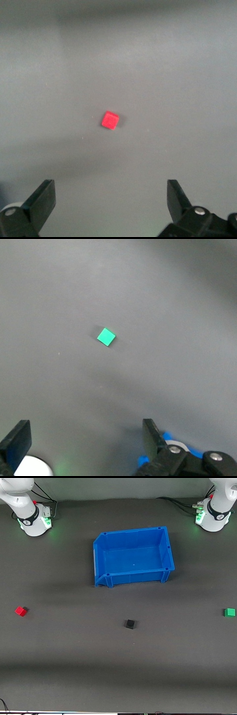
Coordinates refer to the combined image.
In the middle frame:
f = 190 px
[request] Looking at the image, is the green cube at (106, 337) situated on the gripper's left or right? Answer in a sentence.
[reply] Aligning the TCP with the green cube at (106, 337) requires a shift to the right.
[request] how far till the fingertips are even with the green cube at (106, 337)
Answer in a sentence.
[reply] Along the gripper's pointing direction, the green cube at (106, 337) lies ahead of the fingertips by 368 mm.
